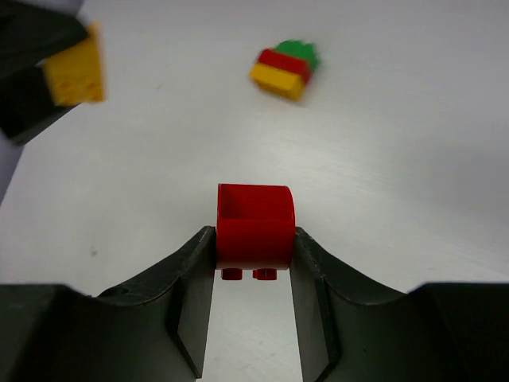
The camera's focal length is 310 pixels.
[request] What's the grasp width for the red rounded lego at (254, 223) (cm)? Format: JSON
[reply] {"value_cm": 3.3}
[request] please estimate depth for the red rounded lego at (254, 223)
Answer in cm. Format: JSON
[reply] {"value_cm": 13.1}
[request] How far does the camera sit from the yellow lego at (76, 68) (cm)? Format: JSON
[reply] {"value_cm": 18.5}
